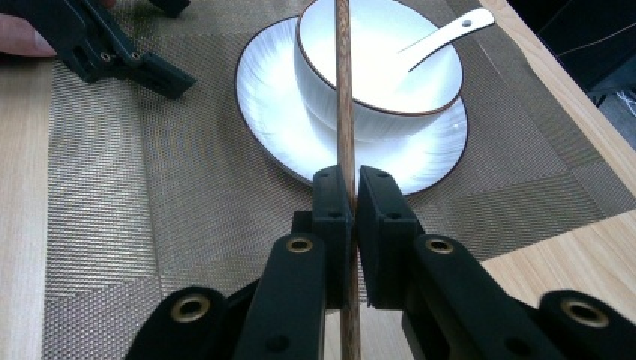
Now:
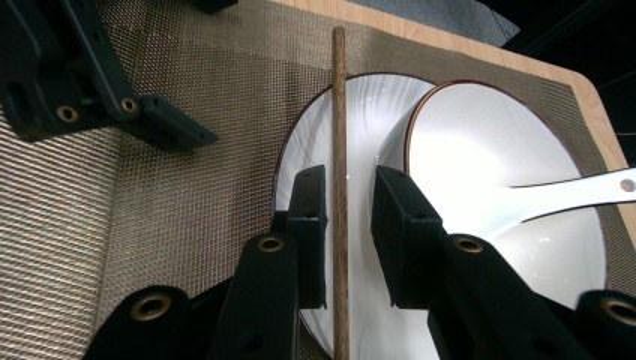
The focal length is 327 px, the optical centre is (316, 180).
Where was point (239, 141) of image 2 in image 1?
[214, 86]
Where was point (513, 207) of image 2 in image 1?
[402, 65]
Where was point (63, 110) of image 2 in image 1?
[103, 55]
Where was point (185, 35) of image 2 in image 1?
[162, 34]
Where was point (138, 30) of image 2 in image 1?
[131, 38]
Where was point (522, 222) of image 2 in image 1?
[409, 71]
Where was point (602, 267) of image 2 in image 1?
[460, 76]
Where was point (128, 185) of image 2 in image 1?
[149, 123]
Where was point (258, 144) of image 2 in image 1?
[228, 86]
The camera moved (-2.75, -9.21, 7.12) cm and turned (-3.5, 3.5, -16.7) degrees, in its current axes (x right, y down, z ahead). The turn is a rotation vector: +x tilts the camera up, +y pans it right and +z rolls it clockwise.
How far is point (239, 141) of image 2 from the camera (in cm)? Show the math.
In image 1: (214, 86)
Lens distortion: small
Without the rotation = (214, 86) rotated by (3.5, -3.5, 16.7) degrees = (225, 33)
Shift in y = 33 - 141 = -108 px
Pixels from centre = 33 - 180 = -147 px
Depth = (focal length · move down - pixels from centre · move ahead) / shift = (327 · (-9.21) - (-147) · 7.12) / (-108) = (-3011.67 - (-1046.64)) / (-108) = -1965.03 / (-108) = 18.2 cm
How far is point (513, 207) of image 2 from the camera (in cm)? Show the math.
In image 1: (402, 65)
Lens distortion: small
Without the rotation = (402, 65) rotated by (3.5, -3.5, 16.7) degrees = (415, 72)
Shift in y = 72 - 207 = -135 px
Pixels from centre = 72 - 180 = -108 px
Depth = (focal length · move down - pixels from centre · move ahead) / shift = (327 · (-9.21) - (-108) · 7.12) / (-135) = (-3011.67 - (-768.96)) / (-135) = -2242.71 / (-135) = 16.6 cm
